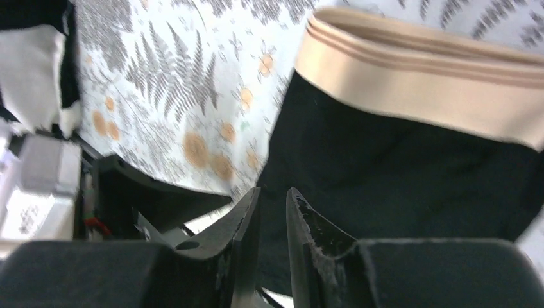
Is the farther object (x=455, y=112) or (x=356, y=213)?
(x=356, y=213)

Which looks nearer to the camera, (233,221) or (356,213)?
(233,221)

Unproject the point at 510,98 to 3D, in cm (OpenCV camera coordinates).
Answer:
(11.6, -2.9, 13.5)

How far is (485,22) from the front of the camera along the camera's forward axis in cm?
13.9

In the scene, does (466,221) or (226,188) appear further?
(226,188)

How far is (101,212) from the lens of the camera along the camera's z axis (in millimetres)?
183

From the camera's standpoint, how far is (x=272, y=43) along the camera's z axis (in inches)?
8.33

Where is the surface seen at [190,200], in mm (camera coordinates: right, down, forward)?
(-79, 40, 259)

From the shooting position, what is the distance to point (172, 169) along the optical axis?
0.34m

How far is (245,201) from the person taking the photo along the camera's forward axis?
0.389ft

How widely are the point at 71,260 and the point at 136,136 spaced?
366 millimetres

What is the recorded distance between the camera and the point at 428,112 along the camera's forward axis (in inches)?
5.90

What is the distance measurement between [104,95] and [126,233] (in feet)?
0.85

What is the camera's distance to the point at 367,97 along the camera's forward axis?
0.494ft

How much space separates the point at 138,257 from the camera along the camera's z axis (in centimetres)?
3.4

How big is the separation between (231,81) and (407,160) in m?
0.16

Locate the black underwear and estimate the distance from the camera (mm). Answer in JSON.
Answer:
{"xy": [398, 173], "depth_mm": 169}
